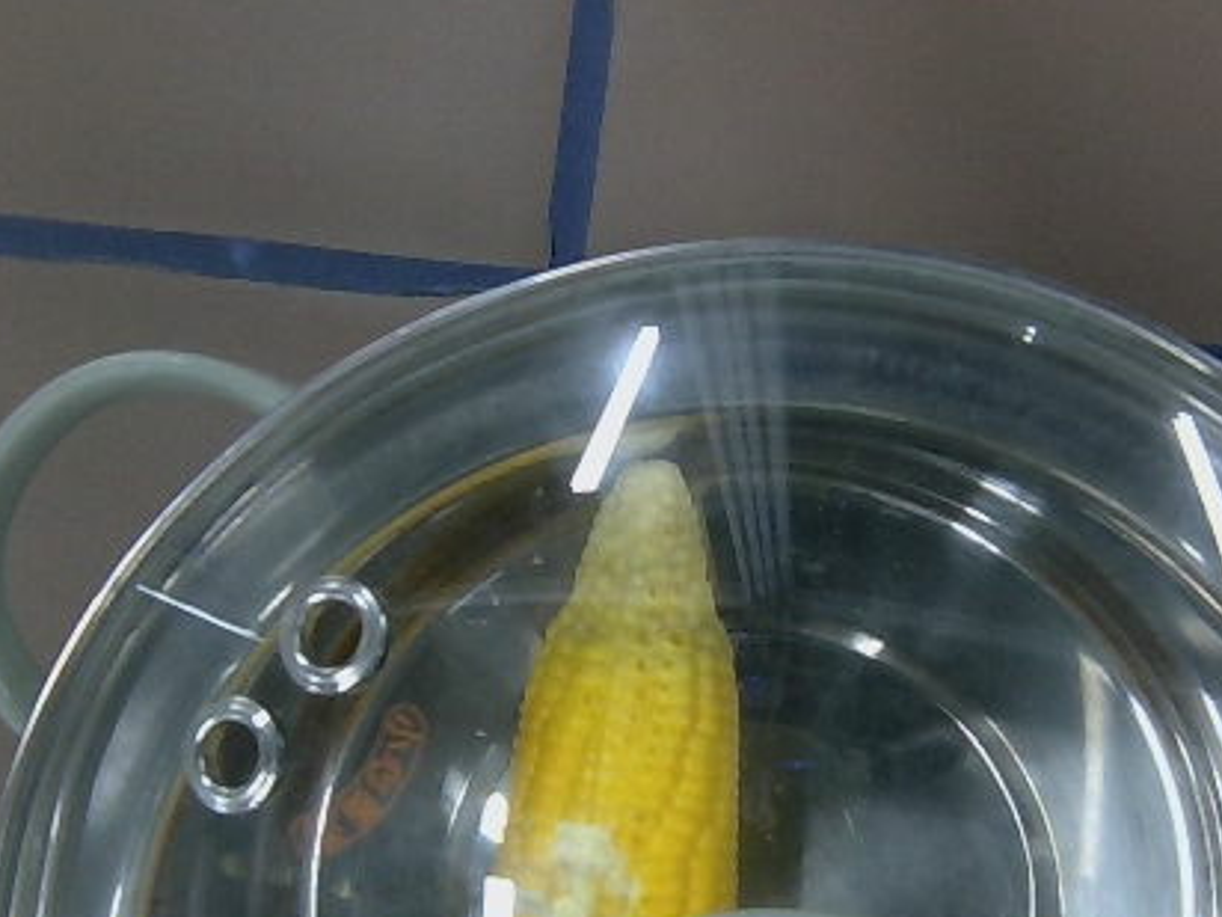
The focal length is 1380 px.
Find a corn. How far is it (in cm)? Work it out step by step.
Position in the image: (621, 829)
Endpoints: (514, 765), (737, 765)
Size in pixels = 737 − 514 = 223 px
True size ≈ 4.1 cm
Distance from the camera = focal length × true size ÷ size in pixels = 1380 × 4.1 ÷ 223 = 25.4 cm
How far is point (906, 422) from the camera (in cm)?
22.3
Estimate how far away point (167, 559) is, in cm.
21.2
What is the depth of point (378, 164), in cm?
33.4
